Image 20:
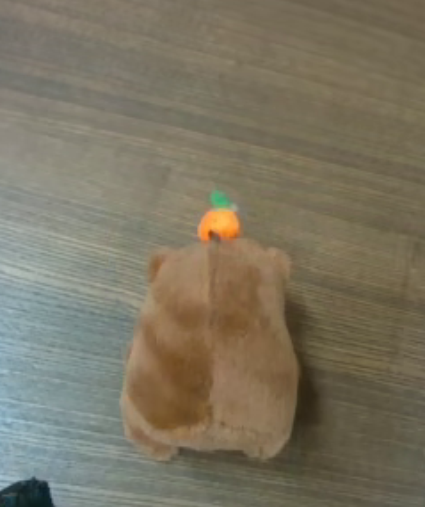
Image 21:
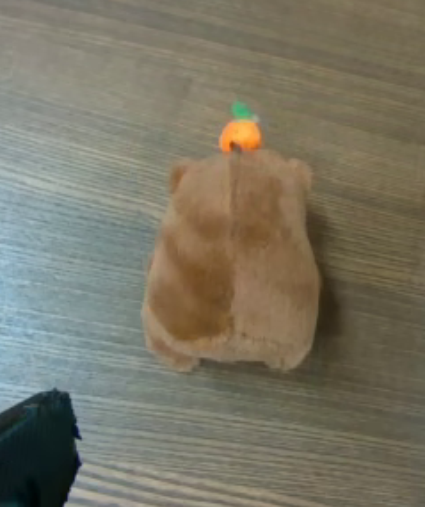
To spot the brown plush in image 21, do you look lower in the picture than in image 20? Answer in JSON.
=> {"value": "no"}
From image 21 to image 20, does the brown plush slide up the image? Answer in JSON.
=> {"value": "no"}
